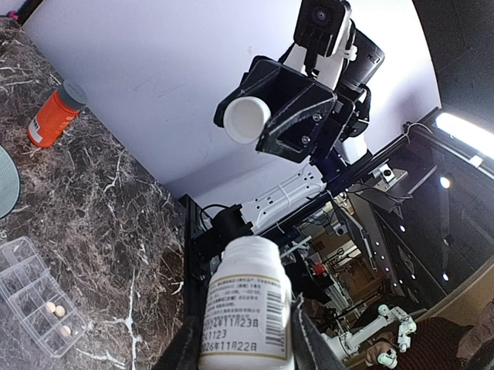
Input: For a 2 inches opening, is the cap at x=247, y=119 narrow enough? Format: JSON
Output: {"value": true}
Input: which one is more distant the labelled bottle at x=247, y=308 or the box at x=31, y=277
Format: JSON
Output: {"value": "box"}
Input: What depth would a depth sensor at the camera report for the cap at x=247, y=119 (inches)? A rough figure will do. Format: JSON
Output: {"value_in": 6}
